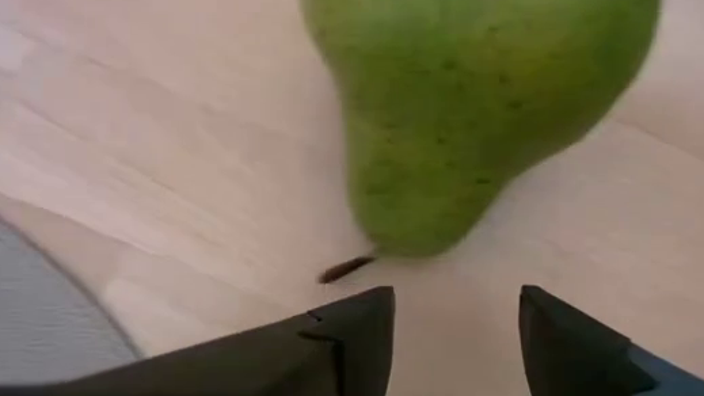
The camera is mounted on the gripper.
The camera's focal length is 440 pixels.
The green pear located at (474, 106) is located 0.052 m from the end effector's fingertips.
